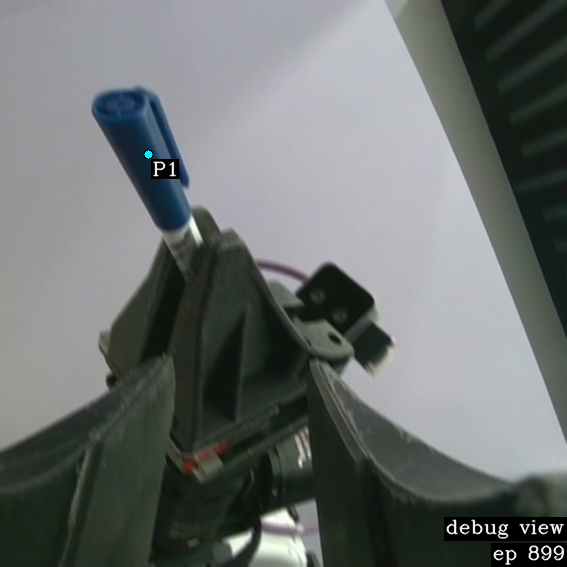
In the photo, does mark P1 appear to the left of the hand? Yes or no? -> Yes.
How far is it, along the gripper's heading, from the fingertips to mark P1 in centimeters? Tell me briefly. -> Roughly 1.7 centimeters ahead of the tips.
